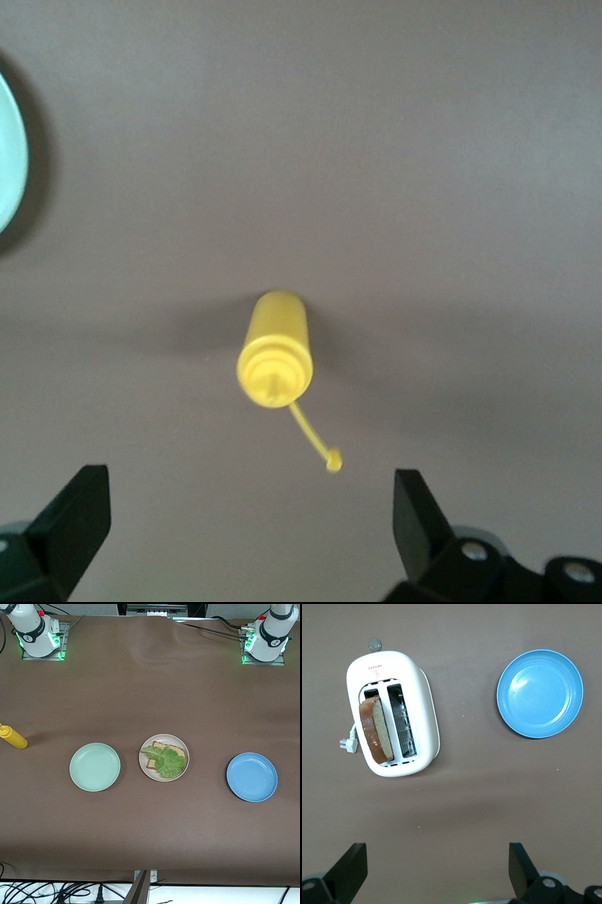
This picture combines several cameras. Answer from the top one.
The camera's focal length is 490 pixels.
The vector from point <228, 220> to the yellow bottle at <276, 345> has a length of 6.2 in.
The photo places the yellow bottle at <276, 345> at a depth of 11.8 in.
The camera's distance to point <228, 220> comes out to 16.3 in.
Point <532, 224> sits 16.6 in from the camera.
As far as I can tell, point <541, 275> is 17.0 in from the camera.
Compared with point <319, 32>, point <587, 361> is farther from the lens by 2.9 in.
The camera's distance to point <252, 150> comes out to 15.8 in.
